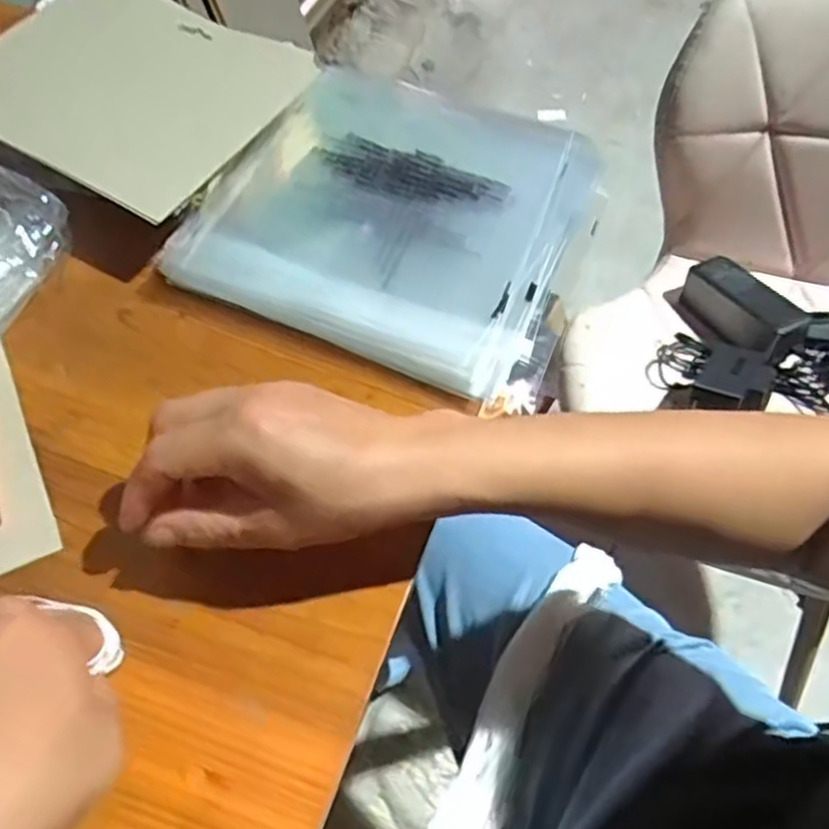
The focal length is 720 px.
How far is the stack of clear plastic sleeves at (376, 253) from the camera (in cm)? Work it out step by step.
Edge pixels: (189, 215), (531, 347)
True size ≈ 22.9 cm
Apparent size = √((531 - 189)² + (347 - 215)²) = 367 px
Depth = focal length · true size / apparent size = 720 · 22.9 / 367 = 44.9 cm
